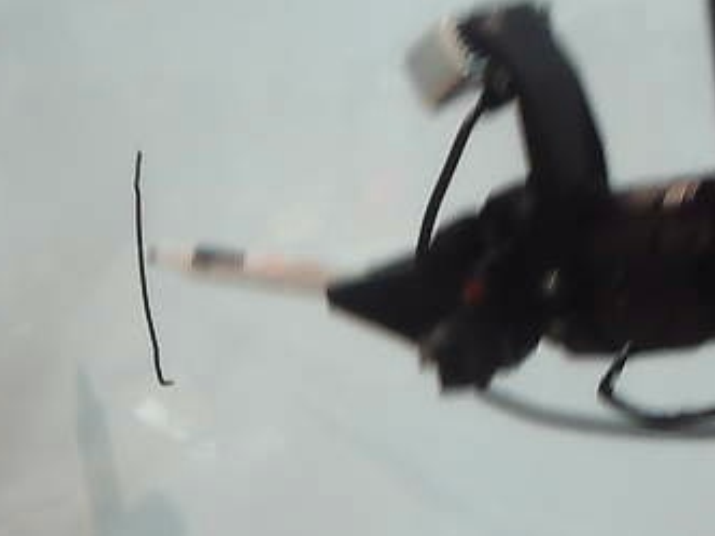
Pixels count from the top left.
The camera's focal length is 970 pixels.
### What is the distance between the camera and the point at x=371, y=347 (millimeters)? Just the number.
610

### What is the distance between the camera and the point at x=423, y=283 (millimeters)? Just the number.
347

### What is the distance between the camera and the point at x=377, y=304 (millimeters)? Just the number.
363

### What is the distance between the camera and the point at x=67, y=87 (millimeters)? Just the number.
485

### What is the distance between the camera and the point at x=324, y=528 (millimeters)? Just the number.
605

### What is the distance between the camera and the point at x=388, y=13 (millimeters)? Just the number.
588

